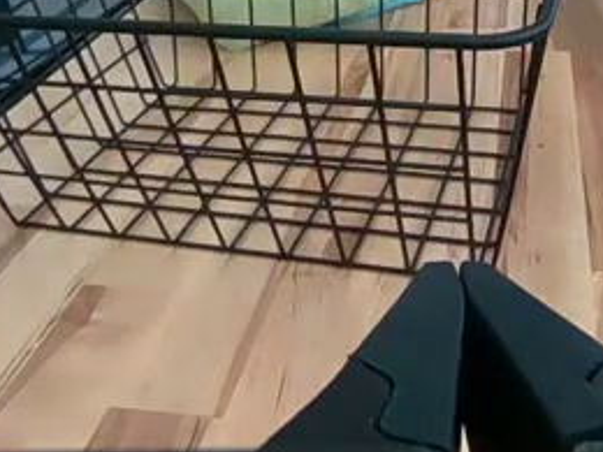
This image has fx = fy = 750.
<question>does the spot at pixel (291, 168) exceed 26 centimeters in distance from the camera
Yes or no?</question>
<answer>Yes</answer>
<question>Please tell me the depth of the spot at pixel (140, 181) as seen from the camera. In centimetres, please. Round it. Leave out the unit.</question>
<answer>38</answer>
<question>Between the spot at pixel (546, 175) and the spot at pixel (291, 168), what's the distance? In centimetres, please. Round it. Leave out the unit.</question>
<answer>14</answer>
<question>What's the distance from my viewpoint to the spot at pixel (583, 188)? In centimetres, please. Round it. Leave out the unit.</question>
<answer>36</answer>
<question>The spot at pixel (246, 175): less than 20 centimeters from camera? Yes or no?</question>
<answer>No</answer>
